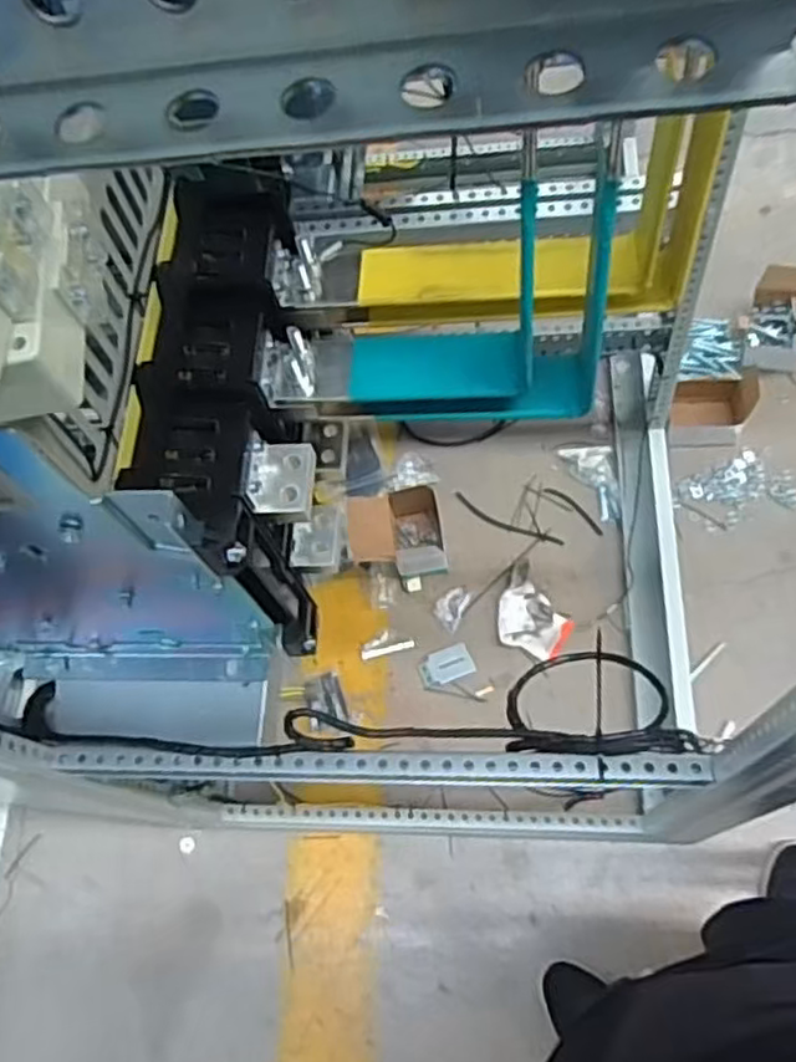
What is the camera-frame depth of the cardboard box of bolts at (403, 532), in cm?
143.0
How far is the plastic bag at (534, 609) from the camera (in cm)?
139.4
